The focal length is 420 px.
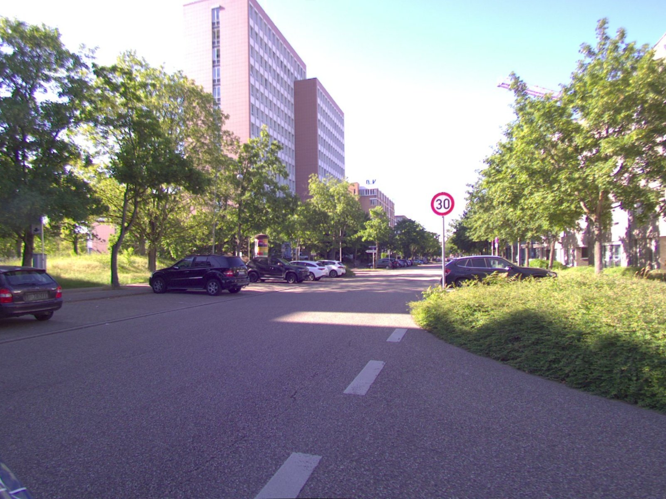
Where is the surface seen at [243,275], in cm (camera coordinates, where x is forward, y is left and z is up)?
(1833, 400, -114)

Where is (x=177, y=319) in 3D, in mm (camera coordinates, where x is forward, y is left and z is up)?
(10934, 4163, -1837)

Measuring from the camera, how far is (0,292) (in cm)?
890

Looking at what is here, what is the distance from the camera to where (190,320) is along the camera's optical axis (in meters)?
10.8

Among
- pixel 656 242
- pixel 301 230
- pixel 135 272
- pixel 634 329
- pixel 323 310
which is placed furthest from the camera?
pixel 301 230

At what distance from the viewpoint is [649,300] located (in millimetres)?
6145

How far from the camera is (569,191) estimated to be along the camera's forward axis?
1631 cm

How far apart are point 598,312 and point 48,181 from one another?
2242cm

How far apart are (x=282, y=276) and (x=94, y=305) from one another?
1344 centimetres

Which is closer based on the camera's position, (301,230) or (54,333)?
(54,333)

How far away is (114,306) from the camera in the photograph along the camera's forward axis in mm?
13781

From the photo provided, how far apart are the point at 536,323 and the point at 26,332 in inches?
407

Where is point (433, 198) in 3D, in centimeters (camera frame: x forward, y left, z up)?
(1047, -249, 124)

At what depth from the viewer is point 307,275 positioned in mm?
26654

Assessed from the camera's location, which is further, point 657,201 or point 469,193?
point 469,193

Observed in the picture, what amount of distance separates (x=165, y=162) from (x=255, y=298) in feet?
23.4

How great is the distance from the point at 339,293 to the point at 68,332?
1220 centimetres

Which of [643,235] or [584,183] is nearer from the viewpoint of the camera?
[584,183]

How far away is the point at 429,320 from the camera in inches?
356

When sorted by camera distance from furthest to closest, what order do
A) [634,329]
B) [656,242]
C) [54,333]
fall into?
[656,242] > [54,333] > [634,329]

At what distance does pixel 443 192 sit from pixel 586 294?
12.7 ft

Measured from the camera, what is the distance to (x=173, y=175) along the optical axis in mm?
17804

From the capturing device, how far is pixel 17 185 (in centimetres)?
1758
